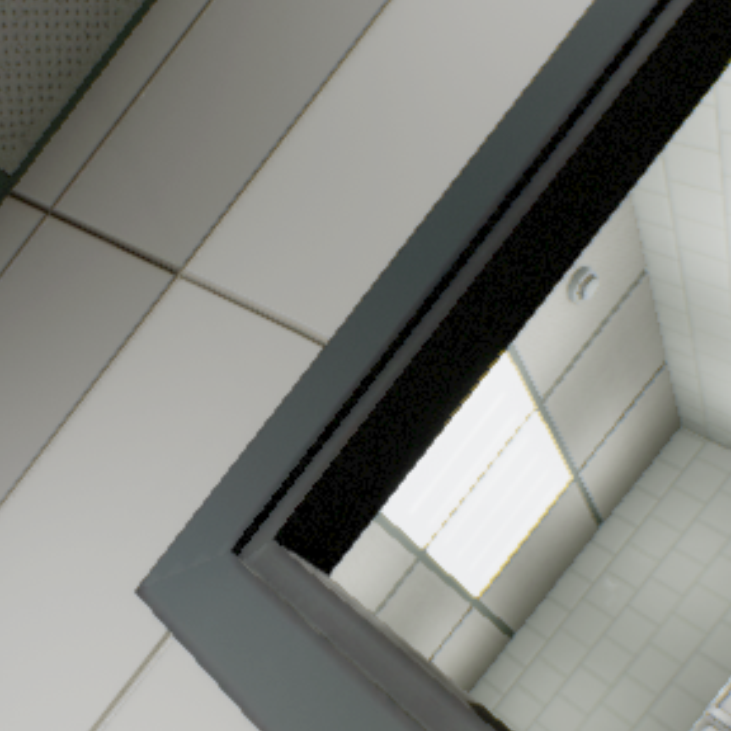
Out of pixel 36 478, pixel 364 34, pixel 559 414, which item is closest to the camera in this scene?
pixel 36 478

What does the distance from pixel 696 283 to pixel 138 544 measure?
3.82 m

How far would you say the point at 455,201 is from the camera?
4.33 feet

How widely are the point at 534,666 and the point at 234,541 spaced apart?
202 inches

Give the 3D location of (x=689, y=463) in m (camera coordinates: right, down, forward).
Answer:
(2.19, 0.72, 6.09)

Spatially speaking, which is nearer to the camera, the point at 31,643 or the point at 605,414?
the point at 31,643

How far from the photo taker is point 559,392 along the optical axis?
459 cm

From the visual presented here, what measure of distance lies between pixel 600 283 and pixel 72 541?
11.5ft

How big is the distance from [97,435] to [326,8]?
0.97 metres

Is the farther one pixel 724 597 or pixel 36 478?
pixel 724 597

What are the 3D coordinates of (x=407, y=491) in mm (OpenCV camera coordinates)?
(178, 610, 3914)

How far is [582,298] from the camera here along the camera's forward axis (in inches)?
163

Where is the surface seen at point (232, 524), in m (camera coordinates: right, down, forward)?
(-0.20, 0.24, 1.19)

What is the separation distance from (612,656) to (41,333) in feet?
16.5

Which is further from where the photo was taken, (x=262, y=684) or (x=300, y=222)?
(x=300, y=222)

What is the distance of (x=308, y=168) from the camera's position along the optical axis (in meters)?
1.53

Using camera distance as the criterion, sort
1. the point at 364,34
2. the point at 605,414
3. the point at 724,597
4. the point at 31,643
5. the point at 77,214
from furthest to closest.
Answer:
the point at 724,597
the point at 605,414
the point at 77,214
the point at 364,34
the point at 31,643

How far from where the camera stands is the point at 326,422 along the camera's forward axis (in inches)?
47.8

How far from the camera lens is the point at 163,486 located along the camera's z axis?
1306mm

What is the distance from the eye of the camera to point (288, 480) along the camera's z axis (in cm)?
120

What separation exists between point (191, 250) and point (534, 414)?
322 cm

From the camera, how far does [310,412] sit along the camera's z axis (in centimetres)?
123

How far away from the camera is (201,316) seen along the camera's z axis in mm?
1462
